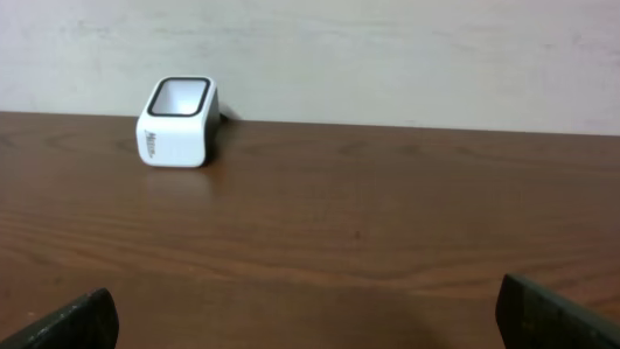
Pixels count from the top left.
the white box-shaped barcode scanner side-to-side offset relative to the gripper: Left: 146 mm.
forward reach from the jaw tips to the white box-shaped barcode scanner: 379 mm.
